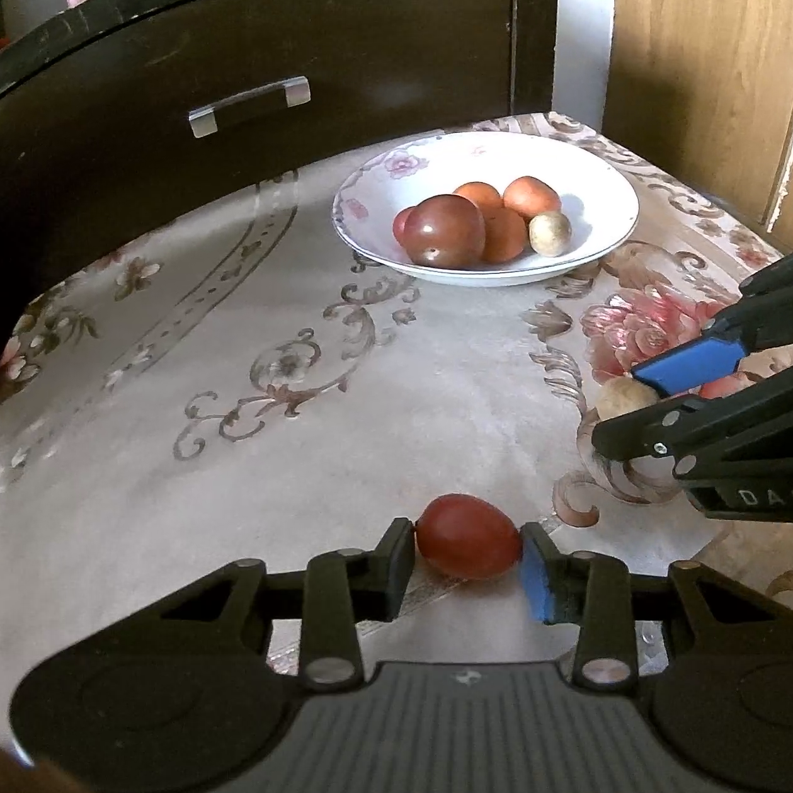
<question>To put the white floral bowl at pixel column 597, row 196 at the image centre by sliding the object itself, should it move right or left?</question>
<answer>left</answer>
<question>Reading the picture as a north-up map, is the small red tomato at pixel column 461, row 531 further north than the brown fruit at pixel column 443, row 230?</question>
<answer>no</answer>
